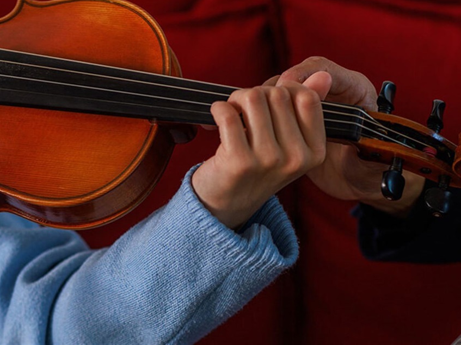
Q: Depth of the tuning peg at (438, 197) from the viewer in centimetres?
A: About 51.7cm
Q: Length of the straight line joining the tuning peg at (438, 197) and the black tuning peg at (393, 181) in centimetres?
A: About 2.8cm
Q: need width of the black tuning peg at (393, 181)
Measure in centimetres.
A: About 1.2cm
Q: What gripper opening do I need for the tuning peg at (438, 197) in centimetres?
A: About 1.4cm
